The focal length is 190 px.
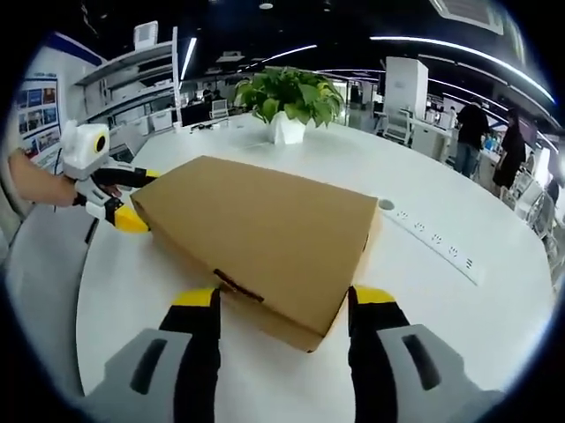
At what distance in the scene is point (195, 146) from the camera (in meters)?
0.728

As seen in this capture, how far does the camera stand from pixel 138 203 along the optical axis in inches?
7.41

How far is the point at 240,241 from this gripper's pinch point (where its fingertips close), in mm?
53

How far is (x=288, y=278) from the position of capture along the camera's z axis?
0.107 metres

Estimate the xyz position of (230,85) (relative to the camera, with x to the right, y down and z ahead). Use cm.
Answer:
(-183.5, -435.3, 537.3)

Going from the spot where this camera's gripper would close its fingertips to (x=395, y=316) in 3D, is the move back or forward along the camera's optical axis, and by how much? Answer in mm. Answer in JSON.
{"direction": "back", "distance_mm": 64}

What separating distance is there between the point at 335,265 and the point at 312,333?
4.7cm

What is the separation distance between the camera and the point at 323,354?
0.133 m

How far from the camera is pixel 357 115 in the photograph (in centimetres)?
456.3

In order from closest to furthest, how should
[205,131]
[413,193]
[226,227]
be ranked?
[226,227]
[413,193]
[205,131]

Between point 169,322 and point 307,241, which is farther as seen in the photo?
point 307,241

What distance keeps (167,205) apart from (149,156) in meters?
0.774

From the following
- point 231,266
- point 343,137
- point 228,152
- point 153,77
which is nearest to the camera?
point 231,266

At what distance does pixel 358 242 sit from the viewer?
5.12 inches

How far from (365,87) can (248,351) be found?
21.218 feet

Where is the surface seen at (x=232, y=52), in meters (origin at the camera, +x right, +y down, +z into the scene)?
(-1.614, -5.046, 4.259)

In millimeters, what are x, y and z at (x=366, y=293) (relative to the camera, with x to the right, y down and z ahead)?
(47, 47, 88)

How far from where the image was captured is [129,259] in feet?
0.722

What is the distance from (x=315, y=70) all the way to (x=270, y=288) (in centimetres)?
691.4

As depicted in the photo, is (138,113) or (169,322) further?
(138,113)

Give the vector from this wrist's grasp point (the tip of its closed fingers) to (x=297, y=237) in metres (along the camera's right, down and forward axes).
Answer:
(-0.001, -0.034, 0.009)

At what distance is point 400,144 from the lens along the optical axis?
244.3 centimetres

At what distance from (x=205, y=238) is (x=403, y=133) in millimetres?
3186

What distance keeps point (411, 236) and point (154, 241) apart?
1.423ft

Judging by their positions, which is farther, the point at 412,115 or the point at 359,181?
the point at 412,115

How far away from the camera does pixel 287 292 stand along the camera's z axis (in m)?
0.100

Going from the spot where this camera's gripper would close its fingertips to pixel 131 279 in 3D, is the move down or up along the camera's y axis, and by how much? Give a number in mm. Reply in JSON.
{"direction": "down", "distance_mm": 49}
